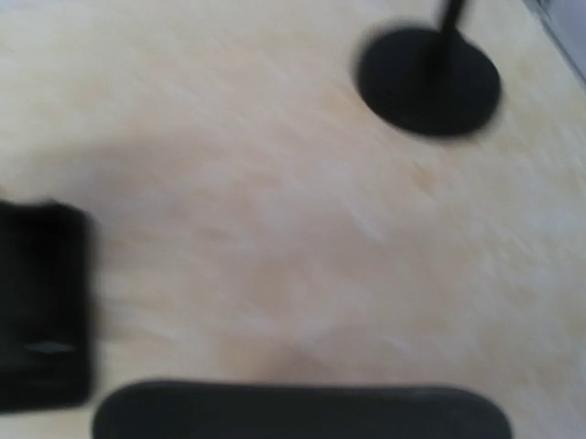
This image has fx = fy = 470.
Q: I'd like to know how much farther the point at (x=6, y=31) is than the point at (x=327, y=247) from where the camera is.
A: approximately 8.8 cm
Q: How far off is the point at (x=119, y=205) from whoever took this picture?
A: approximately 27.4 cm
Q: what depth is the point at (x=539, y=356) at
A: approximately 23.9 cm
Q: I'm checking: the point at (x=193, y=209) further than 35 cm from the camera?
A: no
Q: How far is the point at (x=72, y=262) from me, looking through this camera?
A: approximately 24.7 cm
